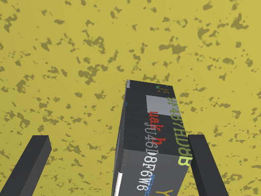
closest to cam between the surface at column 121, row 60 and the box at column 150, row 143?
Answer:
box at column 150, row 143
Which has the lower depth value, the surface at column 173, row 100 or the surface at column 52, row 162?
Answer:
surface at column 173, row 100
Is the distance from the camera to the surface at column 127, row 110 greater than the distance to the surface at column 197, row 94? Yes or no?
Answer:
no
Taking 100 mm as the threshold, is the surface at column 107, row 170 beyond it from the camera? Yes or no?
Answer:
yes
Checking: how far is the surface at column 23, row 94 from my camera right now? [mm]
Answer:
211
